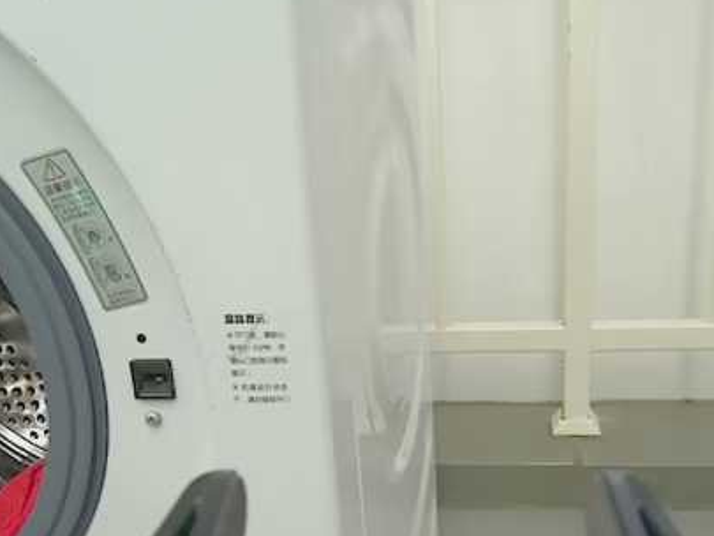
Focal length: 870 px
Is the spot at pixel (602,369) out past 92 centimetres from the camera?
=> Yes.
